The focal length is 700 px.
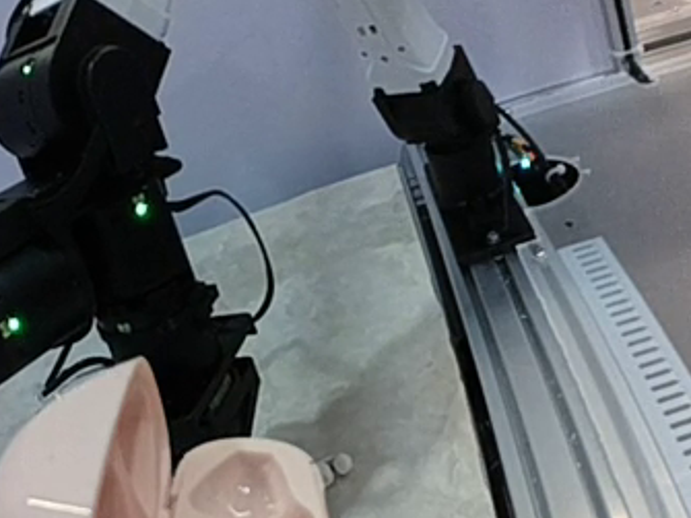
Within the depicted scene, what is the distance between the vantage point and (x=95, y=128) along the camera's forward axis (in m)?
0.283

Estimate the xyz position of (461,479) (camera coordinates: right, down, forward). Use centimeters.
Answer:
(7.0, 12.8, 39.5)

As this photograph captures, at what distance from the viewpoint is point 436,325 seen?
0.525 m

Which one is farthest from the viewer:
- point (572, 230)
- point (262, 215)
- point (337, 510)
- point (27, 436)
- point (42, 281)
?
point (262, 215)

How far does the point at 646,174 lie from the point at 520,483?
0.347 meters

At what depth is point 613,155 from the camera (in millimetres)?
643

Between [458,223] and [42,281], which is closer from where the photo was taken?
[42,281]

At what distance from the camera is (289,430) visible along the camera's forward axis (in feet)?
1.577

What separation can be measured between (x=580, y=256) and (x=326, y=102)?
1.272ft

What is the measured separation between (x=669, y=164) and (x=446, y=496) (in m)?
0.387

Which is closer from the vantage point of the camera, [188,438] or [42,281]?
[42,281]

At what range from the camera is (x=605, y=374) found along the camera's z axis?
0.422 metres

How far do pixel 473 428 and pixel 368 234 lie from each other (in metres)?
0.280

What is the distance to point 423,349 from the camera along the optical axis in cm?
50.6

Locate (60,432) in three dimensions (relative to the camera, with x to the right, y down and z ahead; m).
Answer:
(-0.032, 0.020, 0.073)

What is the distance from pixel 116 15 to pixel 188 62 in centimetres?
50.3

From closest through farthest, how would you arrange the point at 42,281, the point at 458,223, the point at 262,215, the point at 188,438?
1. the point at 42,281
2. the point at 188,438
3. the point at 458,223
4. the point at 262,215

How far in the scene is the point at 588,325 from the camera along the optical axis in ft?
1.529

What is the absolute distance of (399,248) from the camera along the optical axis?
63.5 cm

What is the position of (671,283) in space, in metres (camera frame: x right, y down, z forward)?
(0.235, 0.015, 0.470)

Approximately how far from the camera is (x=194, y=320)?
344 millimetres

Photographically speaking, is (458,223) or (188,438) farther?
(458,223)

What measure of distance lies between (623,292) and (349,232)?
0.294 meters
